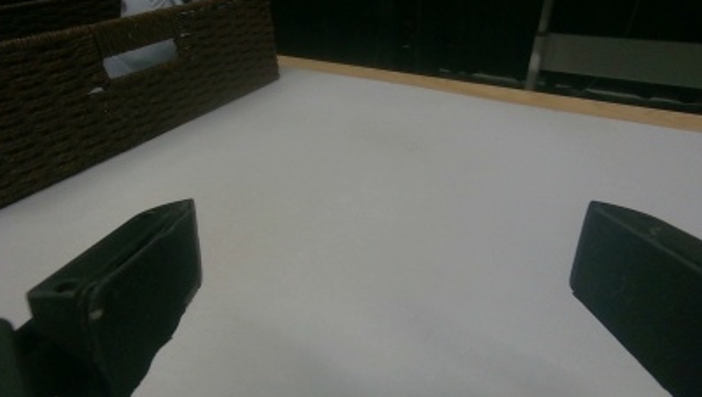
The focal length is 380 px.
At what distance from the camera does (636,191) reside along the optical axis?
0.288 meters

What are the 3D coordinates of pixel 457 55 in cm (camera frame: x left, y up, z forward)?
(-56.3, 75.8, 199.9)

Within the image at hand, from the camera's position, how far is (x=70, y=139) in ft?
1.121

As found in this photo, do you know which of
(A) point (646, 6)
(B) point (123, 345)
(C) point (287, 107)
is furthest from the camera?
(A) point (646, 6)

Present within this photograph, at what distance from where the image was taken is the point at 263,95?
1.614 ft

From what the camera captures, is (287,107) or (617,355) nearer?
(617,355)

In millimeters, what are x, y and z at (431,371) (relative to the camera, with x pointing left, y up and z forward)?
(-39, -84, 186)

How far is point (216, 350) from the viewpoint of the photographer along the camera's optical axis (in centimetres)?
20.2

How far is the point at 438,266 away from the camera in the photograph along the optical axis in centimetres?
24.0

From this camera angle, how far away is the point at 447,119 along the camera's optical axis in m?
0.405

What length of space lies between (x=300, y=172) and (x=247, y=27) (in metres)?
0.242

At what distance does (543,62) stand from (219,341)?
1771 millimetres

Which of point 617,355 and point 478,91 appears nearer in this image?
point 617,355

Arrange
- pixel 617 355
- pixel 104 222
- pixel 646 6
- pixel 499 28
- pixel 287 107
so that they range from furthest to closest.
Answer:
1. pixel 499 28
2. pixel 646 6
3. pixel 287 107
4. pixel 104 222
5. pixel 617 355

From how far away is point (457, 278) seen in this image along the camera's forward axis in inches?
9.09

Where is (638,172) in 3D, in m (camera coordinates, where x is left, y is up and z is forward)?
(-0.232, 0.021, 0.308)

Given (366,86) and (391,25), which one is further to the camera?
(391,25)

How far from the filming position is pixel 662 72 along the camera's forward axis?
1393 mm

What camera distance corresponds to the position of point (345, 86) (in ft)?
1.650

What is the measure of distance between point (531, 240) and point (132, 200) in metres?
0.312

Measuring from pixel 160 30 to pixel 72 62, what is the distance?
0.292 ft

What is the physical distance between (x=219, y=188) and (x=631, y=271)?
0.301 m

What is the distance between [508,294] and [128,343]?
20.4 centimetres
